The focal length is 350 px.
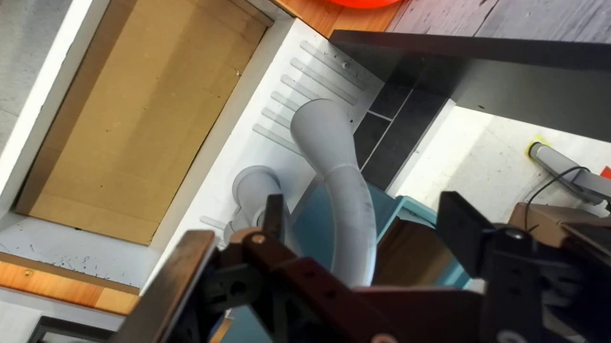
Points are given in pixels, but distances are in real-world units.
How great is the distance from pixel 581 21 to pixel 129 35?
38.2cm

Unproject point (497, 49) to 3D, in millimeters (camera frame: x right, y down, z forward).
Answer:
(93, -59, 170)

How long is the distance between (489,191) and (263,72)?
1298 mm

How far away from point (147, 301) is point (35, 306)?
33.8 cm

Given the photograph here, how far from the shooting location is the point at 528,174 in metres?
1.41

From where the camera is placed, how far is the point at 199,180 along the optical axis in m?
0.37

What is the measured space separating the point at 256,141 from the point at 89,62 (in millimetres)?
196

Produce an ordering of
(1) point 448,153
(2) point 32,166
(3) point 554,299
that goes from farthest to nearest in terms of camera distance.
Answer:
(1) point 448,153 > (2) point 32,166 > (3) point 554,299

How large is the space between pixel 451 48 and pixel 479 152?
48.17 inches

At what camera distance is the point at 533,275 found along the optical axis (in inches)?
3.75

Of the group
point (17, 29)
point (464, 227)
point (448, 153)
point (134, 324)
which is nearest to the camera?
point (134, 324)

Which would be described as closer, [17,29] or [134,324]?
[134,324]

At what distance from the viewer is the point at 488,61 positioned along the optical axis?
0.569 feet

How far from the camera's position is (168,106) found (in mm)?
406

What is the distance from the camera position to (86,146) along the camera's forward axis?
1.290ft

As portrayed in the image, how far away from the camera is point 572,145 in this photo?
1.42 m

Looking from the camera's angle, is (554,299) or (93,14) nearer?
(554,299)

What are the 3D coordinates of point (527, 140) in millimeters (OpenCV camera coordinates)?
(846, -119, 1335)

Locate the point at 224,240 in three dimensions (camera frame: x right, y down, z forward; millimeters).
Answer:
(-89, 75, 383)

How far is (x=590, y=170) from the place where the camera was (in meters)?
1.49

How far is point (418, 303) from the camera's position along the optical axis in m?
0.09

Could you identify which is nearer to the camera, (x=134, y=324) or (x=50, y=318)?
(x=134, y=324)

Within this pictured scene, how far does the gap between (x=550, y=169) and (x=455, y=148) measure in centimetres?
48.3
